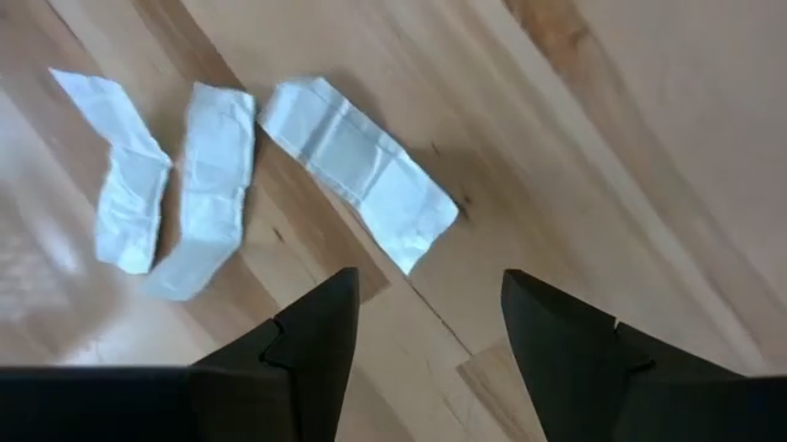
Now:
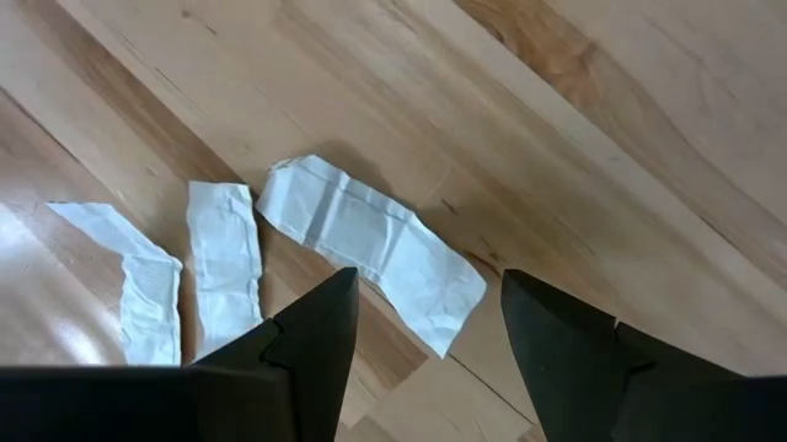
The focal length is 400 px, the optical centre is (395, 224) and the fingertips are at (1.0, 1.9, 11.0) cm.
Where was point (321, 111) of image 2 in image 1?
[335, 39]
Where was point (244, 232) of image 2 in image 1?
[240, 140]
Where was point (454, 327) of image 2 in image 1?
[422, 247]
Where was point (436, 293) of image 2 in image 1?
[411, 219]
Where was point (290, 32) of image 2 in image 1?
out of view
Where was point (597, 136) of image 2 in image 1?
[572, 108]
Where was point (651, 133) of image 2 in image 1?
[617, 112]
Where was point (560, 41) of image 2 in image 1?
[559, 17]
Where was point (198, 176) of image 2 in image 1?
[204, 79]
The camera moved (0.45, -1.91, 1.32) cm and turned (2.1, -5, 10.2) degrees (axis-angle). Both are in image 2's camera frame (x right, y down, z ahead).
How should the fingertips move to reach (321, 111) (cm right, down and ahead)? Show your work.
In image 1: (335, 39)
Lens distortion: small
With the camera's turn undone = (335, 39) rotated by (-2.1, 5, -10.2) degrees = (341, 69)
Disparity in y = 69 − 111 = -42 px
Pixels from centre = 69 − 224 = -155 px
Depth = (focal length × move down − pixels from centre × move ahead) / disparity = (400 × (-1.91) − (-155) × 1.32) / (-42) = (-764 − (-204.6)) / (-42) = -559.4 / (-42) = 13.3 cm
Right of the camera = (x − centre x) × depth / focal length = (321 − 395) × 13.3 / 400 = -2.5 cm
Down from the camera = (y − centre y) × depth / focal length = (111 − 224) × 13.3 / 400 = -3.8 cm
From the fingertips = (right, down, depth) − fingertips = (-2.5, -3.8, 13.3) − (1.0, 1.9, 11.0) = (-3.5, -5.7, 2.3) cm
Is that point where the fingertips would close? no
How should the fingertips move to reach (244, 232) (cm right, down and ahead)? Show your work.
In image 1: (240, 140)
Lens distortion: small
With the camera's turn undone = (240, 140) rotated by (-2.1, 5, -10.2) degrees = (269, 182)
Disparity in y = 182 − 232 = -50 px
Pixels from centre = 182 − 224 = -42 px
Depth = (focal length × move down − pixels from centre × move ahead) / disparity = (400 × (-1.91) − (-42) × 1.32) / (-50) = (-764 − (-55.44)) / (-50) = -708.56 / (-50) = 14.2 cm
Right of the camera = (x − centre x) × depth / focal length = (244 − 395) × 14.2 / 400 = -5.4 cm
Down from the camera = (y − centre y) × depth / focal length = (232 − 224) × 14.2 / 400 = 0.3 cm
From the fingertips = (right, down, depth) − fingertips = (-5.4, 0.3, 14.2) − (1.0, 1.9, 11.0) = (-6.4, -1.6, 3.2) cm
Is that point where the fingertips would close? no
